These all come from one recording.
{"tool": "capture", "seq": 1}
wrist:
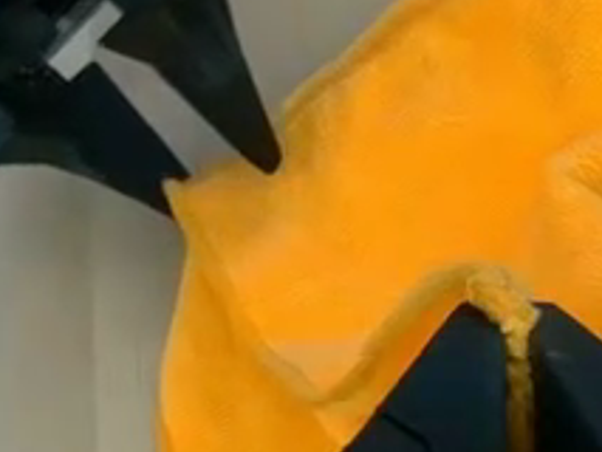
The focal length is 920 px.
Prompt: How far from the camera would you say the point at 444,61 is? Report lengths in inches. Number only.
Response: 12.8

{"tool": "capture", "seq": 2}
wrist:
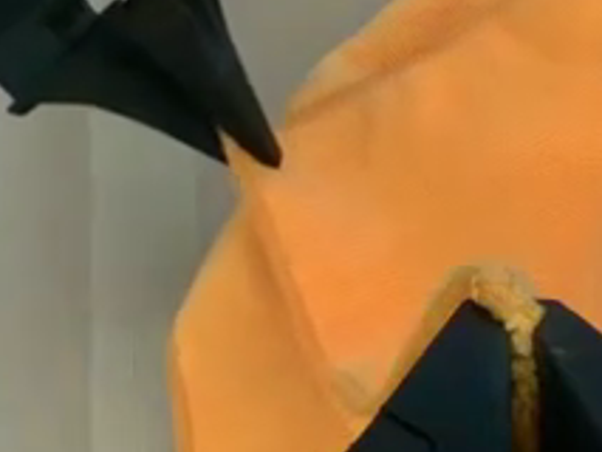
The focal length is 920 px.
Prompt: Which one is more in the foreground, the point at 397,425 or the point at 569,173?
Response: point at 397,425

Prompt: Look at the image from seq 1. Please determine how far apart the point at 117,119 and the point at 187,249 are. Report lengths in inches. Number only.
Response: 2.1

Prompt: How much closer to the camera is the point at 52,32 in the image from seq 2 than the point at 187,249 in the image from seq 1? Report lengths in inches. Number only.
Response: 2.8

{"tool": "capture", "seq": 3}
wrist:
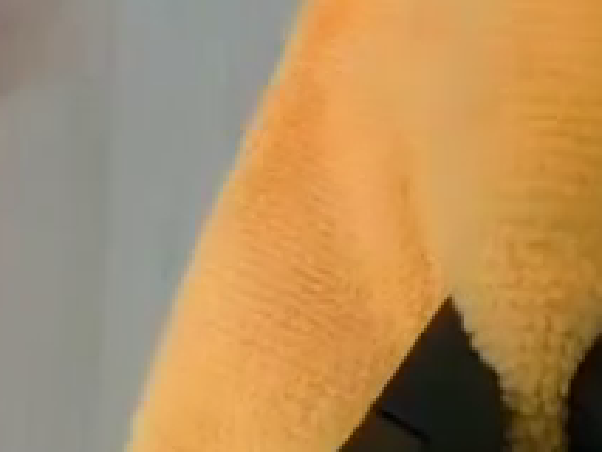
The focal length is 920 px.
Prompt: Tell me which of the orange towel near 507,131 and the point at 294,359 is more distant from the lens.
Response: point at 294,359

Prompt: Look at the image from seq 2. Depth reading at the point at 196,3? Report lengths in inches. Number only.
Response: 11.0

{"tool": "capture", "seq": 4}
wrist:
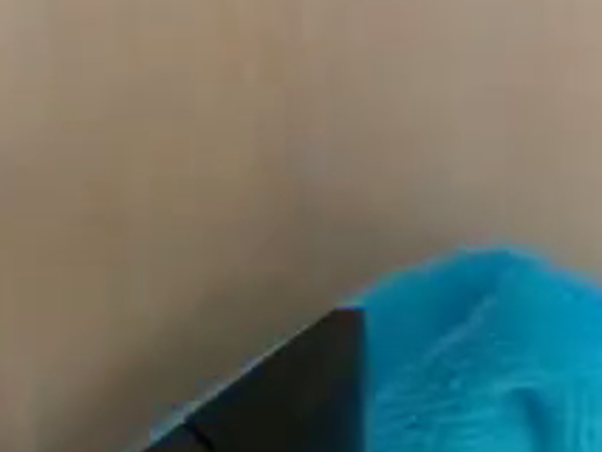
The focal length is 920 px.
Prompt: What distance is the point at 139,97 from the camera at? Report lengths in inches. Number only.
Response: 6.4

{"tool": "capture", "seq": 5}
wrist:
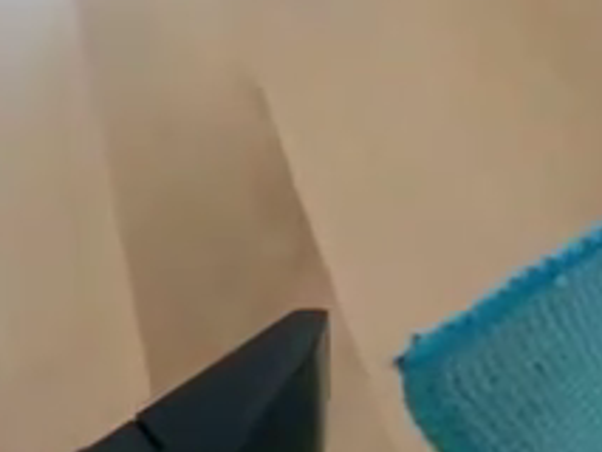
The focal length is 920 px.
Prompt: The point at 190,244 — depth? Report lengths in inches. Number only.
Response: 9.3

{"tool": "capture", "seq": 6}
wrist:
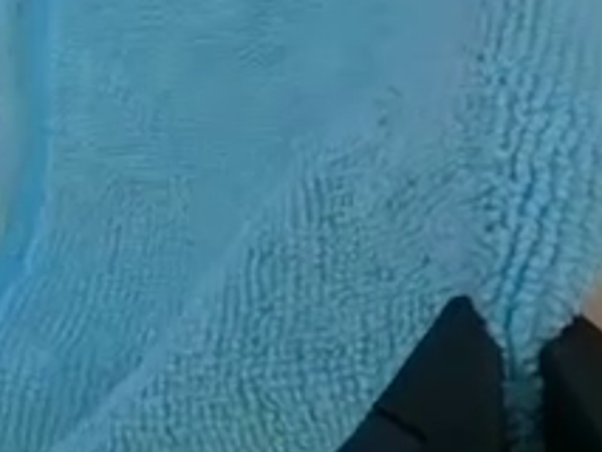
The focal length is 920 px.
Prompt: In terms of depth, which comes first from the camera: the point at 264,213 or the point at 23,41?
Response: point at 264,213

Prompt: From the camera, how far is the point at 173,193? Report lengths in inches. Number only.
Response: 7.4

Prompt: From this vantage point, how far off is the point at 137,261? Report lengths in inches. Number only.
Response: 7.2

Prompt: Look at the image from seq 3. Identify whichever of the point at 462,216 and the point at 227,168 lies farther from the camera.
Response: point at 227,168

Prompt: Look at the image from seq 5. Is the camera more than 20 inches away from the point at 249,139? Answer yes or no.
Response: No.

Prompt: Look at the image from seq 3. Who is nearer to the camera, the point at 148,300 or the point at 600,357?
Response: point at 600,357

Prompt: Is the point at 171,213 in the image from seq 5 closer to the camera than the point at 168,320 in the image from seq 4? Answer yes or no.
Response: No.

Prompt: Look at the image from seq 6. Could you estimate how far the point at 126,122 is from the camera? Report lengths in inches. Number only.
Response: 7.8

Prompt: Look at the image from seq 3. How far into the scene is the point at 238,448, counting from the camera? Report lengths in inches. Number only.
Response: 5.7

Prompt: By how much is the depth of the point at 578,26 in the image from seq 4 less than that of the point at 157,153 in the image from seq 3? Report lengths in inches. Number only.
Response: 1.5

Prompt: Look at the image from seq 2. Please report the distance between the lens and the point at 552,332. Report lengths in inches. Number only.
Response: 3.7

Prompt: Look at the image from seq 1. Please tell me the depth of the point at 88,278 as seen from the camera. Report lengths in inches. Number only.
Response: 14.9

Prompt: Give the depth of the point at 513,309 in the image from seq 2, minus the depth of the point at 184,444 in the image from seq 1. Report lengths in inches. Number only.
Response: -8.7

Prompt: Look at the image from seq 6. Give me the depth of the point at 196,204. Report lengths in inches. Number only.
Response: 7.2

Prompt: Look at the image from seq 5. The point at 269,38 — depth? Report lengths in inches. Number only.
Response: 10.4

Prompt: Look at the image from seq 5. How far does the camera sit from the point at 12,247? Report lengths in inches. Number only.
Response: 10.2

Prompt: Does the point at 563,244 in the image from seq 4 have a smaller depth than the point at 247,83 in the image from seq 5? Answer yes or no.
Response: Yes.

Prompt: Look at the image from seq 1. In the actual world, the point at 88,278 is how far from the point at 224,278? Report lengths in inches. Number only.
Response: 3.2

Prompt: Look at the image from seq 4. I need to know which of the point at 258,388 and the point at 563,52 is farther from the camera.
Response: point at 563,52

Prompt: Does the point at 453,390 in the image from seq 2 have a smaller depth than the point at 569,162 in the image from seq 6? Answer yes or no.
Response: Yes.

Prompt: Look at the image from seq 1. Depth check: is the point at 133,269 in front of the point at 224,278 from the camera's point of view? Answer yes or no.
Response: No.

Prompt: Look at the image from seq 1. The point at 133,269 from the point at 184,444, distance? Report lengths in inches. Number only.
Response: 3.2

